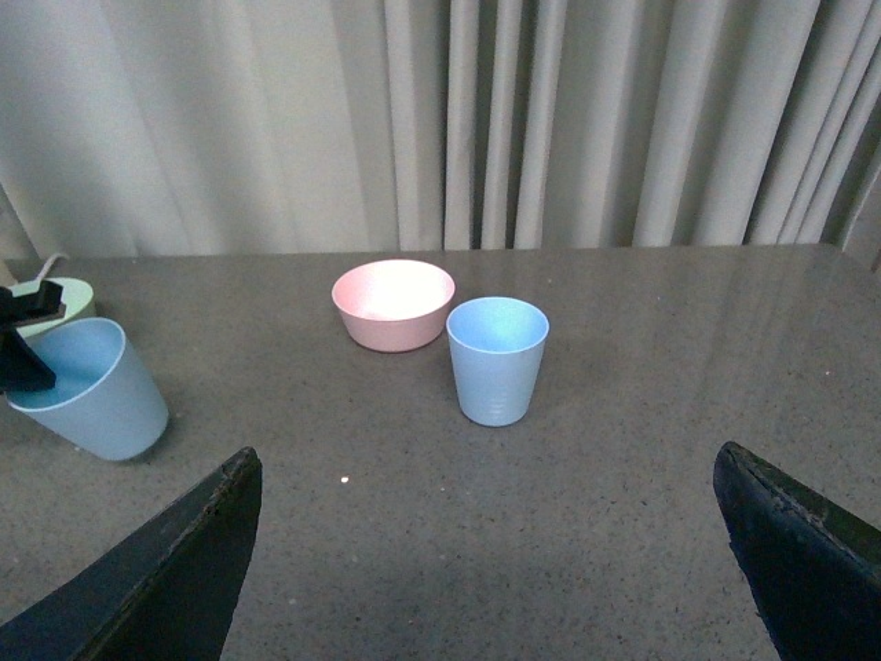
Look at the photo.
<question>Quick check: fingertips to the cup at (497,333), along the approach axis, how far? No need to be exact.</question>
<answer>32 cm</answer>
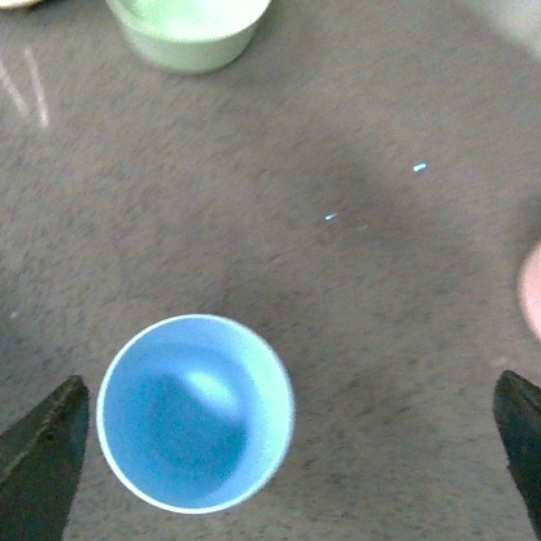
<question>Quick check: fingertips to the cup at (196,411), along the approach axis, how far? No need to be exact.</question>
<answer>14 cm</answer>
